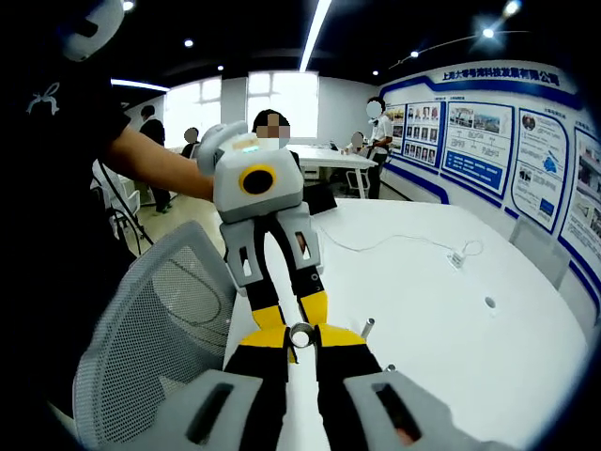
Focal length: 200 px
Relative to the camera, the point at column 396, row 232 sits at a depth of 62 cm.
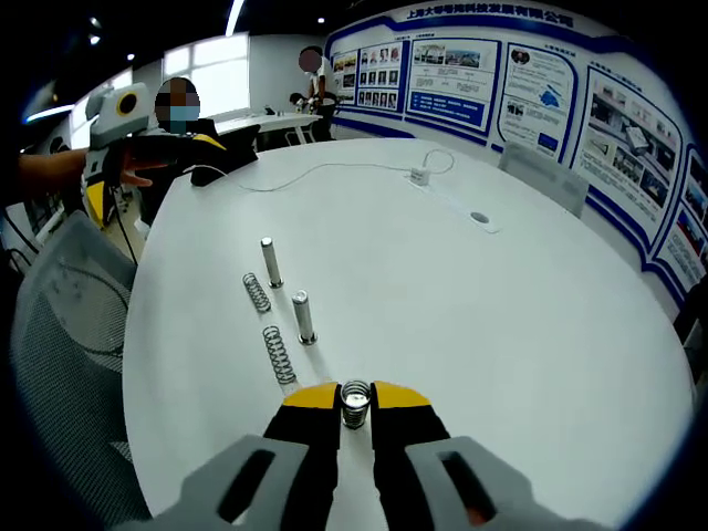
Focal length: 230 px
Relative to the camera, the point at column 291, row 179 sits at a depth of 48 cm.
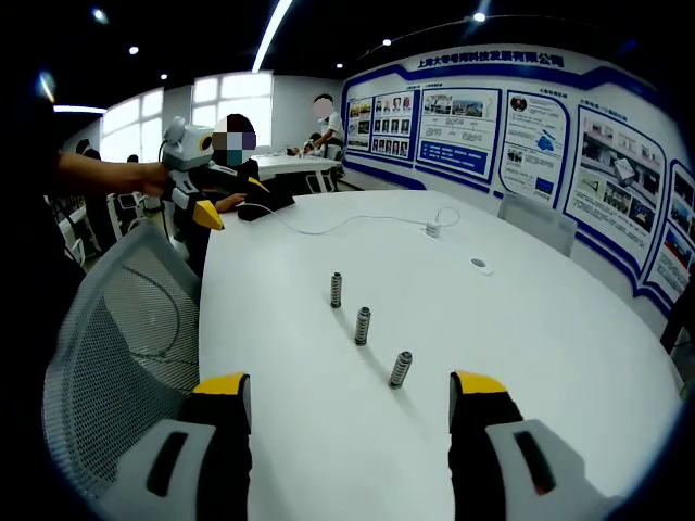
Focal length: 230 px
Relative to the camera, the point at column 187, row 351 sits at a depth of 28 cm.
